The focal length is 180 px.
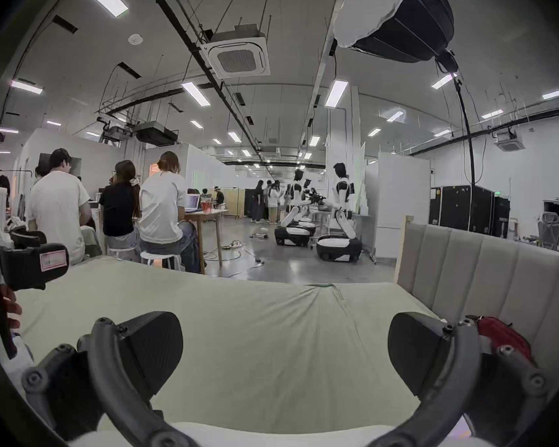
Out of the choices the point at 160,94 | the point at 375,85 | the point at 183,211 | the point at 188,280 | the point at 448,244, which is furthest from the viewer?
the point at 375,85

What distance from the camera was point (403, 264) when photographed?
0.808 metres

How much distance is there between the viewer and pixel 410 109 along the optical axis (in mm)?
5174

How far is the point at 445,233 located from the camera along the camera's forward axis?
0.532 m

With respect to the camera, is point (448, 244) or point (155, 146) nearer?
point (448, 244)

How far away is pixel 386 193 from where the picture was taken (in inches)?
100.30

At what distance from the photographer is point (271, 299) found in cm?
73.5

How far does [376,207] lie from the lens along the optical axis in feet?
8.848

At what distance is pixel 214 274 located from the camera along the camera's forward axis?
6.693 ft

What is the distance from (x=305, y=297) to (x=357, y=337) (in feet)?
1.014

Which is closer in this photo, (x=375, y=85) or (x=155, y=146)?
(x=375, y=85)

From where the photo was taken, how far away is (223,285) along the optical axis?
836 millimetres

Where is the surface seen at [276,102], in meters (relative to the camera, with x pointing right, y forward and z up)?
(-0.144, 6.127, 4.612)

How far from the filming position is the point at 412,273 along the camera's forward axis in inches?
28.43

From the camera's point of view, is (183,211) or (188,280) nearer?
(188,280)

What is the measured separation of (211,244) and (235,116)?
428.7 cm

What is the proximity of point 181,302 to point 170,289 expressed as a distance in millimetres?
132

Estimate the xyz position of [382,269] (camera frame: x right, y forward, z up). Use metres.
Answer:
(1.470, 2.325, -0.664)

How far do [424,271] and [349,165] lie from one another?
211.39 inches

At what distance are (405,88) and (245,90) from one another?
18.094 feet

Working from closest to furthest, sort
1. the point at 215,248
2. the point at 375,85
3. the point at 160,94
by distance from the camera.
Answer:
1. the point at 215,248
2. the point at 160,94
3. the point at 375,85

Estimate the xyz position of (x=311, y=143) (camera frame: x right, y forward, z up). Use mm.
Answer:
(1202, 6558, 3048)

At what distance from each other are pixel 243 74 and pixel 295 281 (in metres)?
3.563
